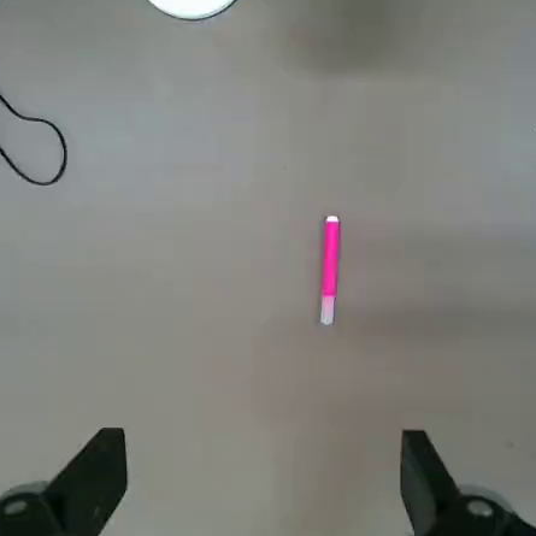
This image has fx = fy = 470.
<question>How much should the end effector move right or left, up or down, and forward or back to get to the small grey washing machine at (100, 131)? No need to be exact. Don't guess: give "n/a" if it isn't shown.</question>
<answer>n/a</answer>
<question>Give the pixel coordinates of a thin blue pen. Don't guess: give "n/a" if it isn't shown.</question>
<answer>n/a</answer>
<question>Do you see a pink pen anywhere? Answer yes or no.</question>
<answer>yes</answer>
